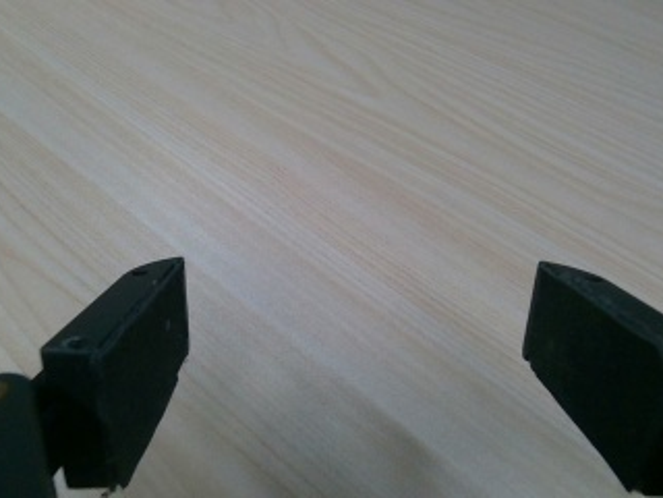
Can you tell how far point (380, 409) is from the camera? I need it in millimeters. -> 131 millimeters
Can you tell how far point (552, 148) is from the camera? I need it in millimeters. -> 224 millimeters
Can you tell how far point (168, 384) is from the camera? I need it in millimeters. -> 85 millimeters
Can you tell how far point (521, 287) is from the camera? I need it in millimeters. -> 167 millimeters
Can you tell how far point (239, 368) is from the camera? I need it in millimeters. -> 131 millimeters
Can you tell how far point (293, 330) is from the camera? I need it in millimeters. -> 141 millimeters
